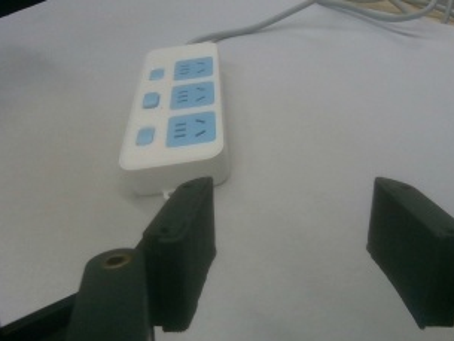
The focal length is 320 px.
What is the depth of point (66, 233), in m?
0.21
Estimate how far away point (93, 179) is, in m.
0.24
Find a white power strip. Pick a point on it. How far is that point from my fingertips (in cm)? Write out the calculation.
Where the fingertips would meet: pixel (290, 197), depth: about 11.2 cm
White power strip: pixel (173, 152), depth: about 21.4 cm
Forward = object depth - fingertip depth = 21.4 - 11.2 = 10.2 cm
Right of the fingertips: about -6.9 cm
Down from the fingertips: about -2.4 cm
Total distance = sqrt(forward^2 + right^2 + down^2) = sqrt(10.2^2 + (-6.9)^2 + (-2.4)^2) = 12.5 cm
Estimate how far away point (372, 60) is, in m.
0.33
